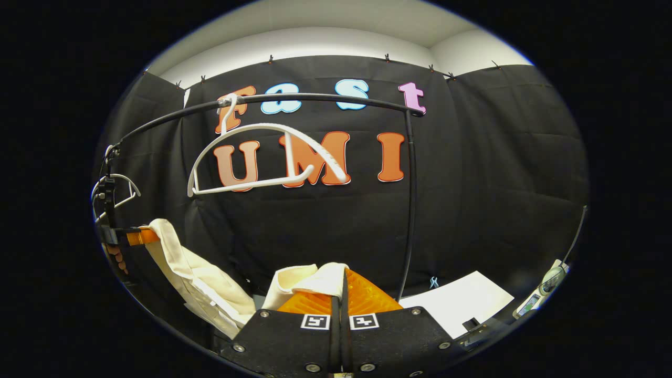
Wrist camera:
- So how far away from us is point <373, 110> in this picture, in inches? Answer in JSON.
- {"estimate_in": 34.2}
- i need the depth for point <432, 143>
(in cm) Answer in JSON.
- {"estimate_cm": 94.3}
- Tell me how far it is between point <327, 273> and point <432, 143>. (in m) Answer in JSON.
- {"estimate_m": 1.138}
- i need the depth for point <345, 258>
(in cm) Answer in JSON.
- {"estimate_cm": 104.1}
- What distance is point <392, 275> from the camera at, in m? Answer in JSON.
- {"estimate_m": 1.103}
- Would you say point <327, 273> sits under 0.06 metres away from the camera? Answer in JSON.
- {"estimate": false}
